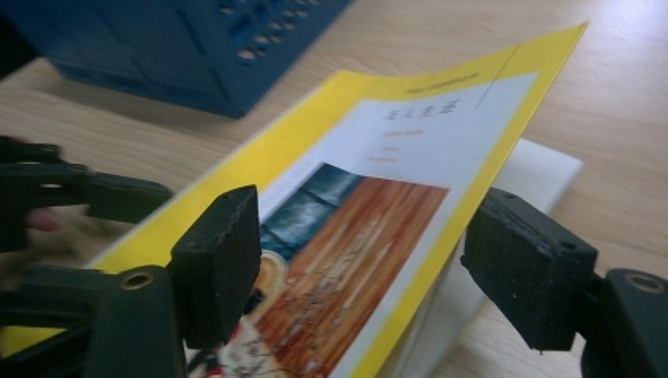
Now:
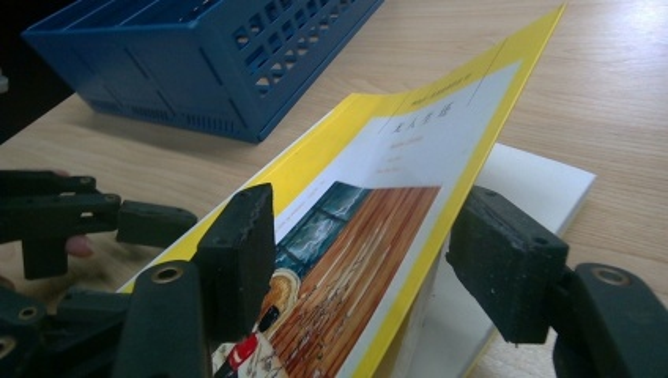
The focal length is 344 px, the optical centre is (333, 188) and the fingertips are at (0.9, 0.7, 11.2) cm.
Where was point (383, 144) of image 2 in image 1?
[376, 129]
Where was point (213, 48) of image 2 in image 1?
[196, 13]
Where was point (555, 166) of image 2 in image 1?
[542, 150]
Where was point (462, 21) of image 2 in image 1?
[455, 3]
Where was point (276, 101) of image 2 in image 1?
[261, 75]
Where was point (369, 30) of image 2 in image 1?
[360, 8]
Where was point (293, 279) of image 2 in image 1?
[279, 262]
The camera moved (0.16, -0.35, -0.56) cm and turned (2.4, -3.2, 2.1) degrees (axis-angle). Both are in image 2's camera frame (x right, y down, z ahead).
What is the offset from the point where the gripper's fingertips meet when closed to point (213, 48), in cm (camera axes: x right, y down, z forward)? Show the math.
In image 1: (196, 13)
Lens distortion: small
Without the rotation = (196, 13) rotated by (-2.4, 3.2, -2.1) degrees = (214, 39)
Parallax in y = 39 − 48 = -9 px, too small to triangulate
Depth ≈ 20.1 cm
Right of the camera = (x − centre x) × depth / focal length = (213 − 333) × 20.1 / 344 = -7.0 cm
Down from the camera = (y − centre y) × depth / focal length = (48 − 188) × 20.1 / 344 = -8.2 cm
From the fingertips = (right, down, depth) − fingertips = (-7.0, -8.2, 20.1) − (0.9, 0.7, 11.2) = (-7.9, -8.9, 8.9) cm
Between the fingers? no
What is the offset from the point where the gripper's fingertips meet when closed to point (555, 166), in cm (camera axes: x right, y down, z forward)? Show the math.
In image 1: (542, 150)
Lens distortion: small
Without the rotation = (542, 150) rotated by (-2.4, 3.2, -2.1) degrees = (567, 155)
Parallax in x = 567 − 555 = 12 px
Pixels from centre = 567 − 333 = 234 px
Depth = (focal length × move right − pixels from centre × move ahead) / parallax = (344 × 0.16 − 234 × (-0.56)) / 12 = (55.04 − (-131.04)) / 12 = 186.08 / 12 = 15.5 cm
Right of the camera = (x − centre x) × depth / focal length = (555 − 333) × 15.5 / 344 = 10.0 cm
Down from the camera = (y − centre y) × depth / focal length = (166 − 188) × 15.5 / 344 = -1.0 cm
From the fingertips = (right, down, depth) − fingertips = (10.0, -1.0, 15.5) − (0.9, 0.7, 11.2) = (9.1, -1.7, 4.3) cm
Between the fingers? no
